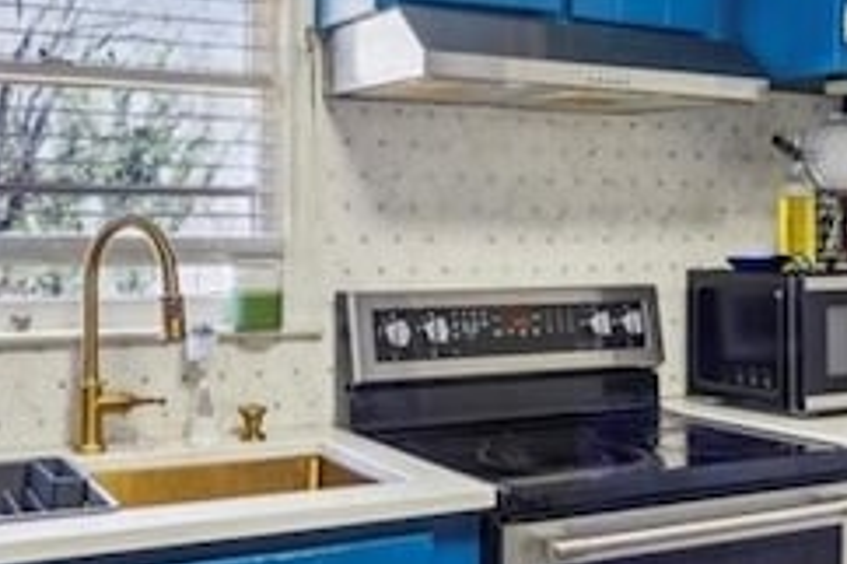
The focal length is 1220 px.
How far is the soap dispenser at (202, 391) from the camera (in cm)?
225.2
